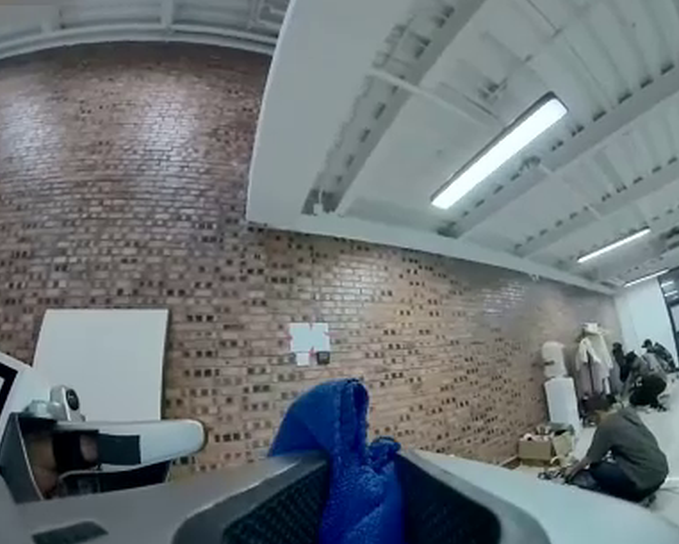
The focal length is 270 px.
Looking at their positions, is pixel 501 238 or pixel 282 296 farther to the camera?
pixel 501 238

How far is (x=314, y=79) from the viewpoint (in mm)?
1204

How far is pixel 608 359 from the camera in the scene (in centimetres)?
259.7

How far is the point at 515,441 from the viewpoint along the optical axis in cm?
218.6

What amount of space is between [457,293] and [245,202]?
224.9 centimetres

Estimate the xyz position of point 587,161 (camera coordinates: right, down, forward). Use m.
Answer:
(2.419, -1.235, 2.036)

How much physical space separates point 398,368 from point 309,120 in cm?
186.8

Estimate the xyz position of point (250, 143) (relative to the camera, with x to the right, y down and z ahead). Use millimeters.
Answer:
(-863, -1253, 2525)

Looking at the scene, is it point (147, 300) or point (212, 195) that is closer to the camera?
point (147, 300)

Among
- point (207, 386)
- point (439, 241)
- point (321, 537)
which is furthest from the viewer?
point (439, 241)

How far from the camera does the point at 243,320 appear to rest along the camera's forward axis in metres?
1.82

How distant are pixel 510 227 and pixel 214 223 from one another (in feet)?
11.37

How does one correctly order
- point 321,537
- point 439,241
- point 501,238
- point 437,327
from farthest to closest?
point 501,238, point 439,241, point 437,327, point 321,537

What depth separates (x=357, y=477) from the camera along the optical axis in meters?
0.08

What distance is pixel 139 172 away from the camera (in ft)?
6.53

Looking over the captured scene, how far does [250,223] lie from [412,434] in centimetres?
216.0

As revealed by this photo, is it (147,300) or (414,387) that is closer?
(147,300)

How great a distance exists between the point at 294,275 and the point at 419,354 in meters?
1.27

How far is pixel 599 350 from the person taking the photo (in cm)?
270.8

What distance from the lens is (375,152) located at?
1.89 meters

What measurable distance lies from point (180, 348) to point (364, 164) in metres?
1.81

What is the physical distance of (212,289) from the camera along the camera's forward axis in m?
1.83

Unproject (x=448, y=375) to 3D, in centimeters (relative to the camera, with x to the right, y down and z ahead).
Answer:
(100.9, 94.3, 223.4)
